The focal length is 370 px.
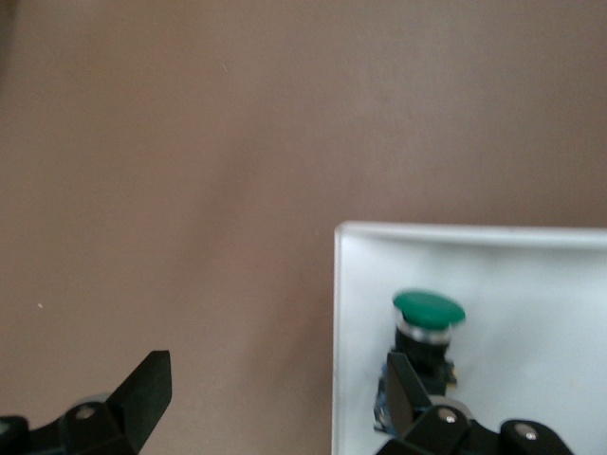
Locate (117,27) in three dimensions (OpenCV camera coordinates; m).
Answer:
(-0.184, -0.197, 0.355)

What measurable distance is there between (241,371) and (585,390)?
260 millimetres

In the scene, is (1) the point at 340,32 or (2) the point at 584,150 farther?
(1) the point at 340,32

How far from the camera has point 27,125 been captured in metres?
0.390

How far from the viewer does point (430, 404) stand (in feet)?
0.372

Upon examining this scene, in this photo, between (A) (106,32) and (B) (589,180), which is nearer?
(B) (589,180)

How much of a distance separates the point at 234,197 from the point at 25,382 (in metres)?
0.333

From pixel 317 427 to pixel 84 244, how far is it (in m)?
0.294

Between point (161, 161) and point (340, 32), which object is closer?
point (340, 32)

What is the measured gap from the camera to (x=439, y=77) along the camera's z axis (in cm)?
28.0

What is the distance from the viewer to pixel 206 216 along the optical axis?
34.0 centimetres

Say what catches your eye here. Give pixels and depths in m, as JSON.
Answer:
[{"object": "button", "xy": [426, 327], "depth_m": 0.205}]

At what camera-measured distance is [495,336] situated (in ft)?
0.750

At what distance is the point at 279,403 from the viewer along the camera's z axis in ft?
1.089

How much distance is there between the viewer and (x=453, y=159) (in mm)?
281

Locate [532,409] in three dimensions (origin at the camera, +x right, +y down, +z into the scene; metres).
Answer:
(0.140, 0.112, 0.225)

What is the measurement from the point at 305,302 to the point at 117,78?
28.5cm

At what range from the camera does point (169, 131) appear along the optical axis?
1.135 ft
